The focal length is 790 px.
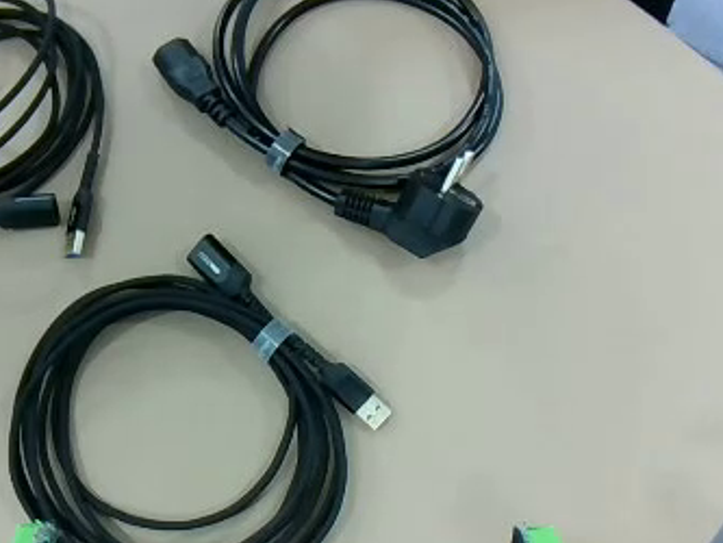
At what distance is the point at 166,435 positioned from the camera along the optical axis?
1.160 ft

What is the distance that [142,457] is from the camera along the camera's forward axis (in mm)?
350

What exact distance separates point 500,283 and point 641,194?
0.321ft

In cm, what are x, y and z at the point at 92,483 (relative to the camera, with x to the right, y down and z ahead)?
(-12.6, 9.9, 34.4)

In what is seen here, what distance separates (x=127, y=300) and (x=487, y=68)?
0.222m

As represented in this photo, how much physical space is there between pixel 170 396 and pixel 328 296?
0.090 m

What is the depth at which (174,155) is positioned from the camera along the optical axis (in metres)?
0.400

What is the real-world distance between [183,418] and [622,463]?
0.212 meters

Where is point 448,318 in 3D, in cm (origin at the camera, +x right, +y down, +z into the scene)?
(4.2, 2.2, 37.9)

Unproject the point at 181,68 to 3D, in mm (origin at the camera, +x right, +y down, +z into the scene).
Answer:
(-93, -109, 399)

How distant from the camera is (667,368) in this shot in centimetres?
37.6

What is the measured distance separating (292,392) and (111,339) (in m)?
0.094

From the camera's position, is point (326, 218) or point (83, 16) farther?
point (83, 16)

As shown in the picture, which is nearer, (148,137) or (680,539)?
(680,539)

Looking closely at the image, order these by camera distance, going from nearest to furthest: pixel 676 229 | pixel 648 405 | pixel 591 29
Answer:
1. pixel 648 405
2. pixel 676 229
3. pixel 591 29

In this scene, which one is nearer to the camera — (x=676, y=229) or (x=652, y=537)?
(x=652, y=537)

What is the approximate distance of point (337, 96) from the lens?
1.362ft

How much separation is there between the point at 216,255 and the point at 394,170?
10.1 cm

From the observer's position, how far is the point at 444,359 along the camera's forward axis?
1.221ft

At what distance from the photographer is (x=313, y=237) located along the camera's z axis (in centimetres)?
38.8

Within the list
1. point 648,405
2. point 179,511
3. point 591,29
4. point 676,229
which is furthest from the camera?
point 591,29

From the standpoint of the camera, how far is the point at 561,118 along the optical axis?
418 millimetres

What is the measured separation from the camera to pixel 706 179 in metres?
0.412
